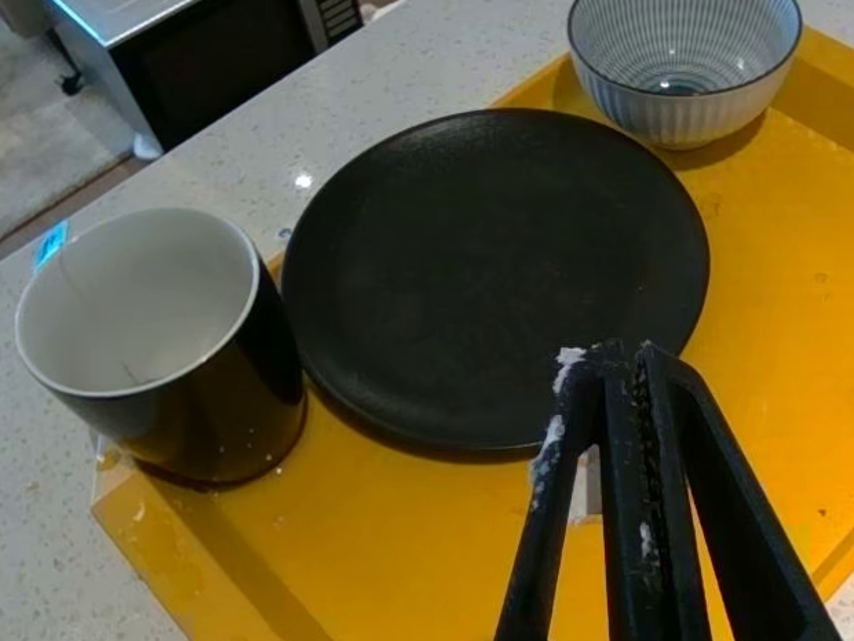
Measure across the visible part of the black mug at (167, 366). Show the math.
Physical span ≈ 11.4 cm
Opposite edges: (103, 224), (221, 485)
Apparent span = √((221 - 103)² + (485 - 224)²) = 286 px
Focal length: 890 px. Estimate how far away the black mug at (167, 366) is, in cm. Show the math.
Depth = focal length · physical span / apparent span = 890 · 11.4 / 286 = 35.5 cm
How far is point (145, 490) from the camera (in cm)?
36.2
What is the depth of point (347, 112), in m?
0.520
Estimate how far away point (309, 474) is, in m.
0.392
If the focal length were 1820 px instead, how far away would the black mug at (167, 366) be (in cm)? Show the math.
Depth = focal length · physical span / apparent span = 1820 · 11.4 / 286 = 72.5 cm
